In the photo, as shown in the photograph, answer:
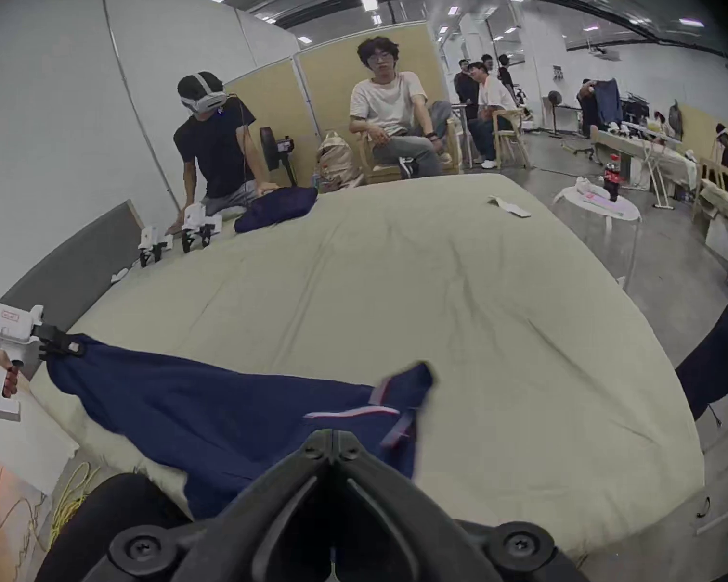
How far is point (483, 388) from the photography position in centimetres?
28.4

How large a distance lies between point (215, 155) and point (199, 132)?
0.17 m

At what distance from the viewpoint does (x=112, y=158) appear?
3.671ft

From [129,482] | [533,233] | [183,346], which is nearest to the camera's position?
[129,482]

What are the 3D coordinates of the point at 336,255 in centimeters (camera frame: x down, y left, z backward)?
(-8.1, 6.2, -61.9)

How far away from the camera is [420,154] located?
1305mm

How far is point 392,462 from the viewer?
0.23 m

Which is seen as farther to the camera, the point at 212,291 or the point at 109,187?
the point at 109,187

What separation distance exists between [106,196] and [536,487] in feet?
6.90

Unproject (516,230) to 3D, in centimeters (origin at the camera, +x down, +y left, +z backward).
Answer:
(-14.5, -35.4, -57.2)

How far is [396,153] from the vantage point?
1412 millimetres

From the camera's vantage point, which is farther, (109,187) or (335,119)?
(335,119)

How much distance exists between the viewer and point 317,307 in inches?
18.47

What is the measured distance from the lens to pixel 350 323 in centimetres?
41.8

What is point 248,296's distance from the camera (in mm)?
555

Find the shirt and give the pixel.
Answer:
[217,410]

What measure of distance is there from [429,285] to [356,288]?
0.13 meters

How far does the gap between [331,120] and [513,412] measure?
7.095 feet
